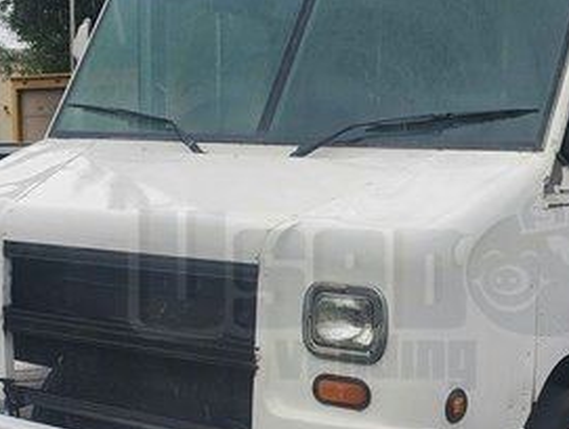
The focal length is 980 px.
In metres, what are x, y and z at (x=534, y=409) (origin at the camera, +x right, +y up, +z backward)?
(0.87, -0.68, -3.34)

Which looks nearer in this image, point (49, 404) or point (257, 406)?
point (257, 406)

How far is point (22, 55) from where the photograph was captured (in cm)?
1907

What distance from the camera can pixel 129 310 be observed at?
3.40 meters

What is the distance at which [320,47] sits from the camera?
3.89 m

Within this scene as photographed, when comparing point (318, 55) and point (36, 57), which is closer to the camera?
point (318, 55)

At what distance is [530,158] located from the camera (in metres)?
3.23

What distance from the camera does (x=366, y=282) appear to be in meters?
2.82

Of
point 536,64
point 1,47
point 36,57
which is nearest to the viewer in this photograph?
point 536,64

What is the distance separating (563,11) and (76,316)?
203cm

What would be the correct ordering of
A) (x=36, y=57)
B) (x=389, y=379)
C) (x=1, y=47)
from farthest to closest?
(x=1, y=47), (x=36, y=57), (x=389, y=379)

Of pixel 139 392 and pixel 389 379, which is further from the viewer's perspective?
pixel 139 392

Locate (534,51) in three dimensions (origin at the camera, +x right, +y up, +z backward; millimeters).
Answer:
(886, 578, -3464)

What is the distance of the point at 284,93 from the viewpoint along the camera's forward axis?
389 cm

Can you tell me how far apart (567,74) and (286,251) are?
1.21 metres

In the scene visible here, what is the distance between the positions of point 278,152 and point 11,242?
1017 mm

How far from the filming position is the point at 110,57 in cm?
462

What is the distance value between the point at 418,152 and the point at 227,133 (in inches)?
33.8

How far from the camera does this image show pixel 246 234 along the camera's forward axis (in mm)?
3082

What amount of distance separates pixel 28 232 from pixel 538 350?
72.7 inches

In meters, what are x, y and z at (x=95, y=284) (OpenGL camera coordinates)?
(-0.65, -0.25, -3.49)

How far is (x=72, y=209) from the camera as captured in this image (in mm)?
3565

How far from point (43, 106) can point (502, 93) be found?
950 cm
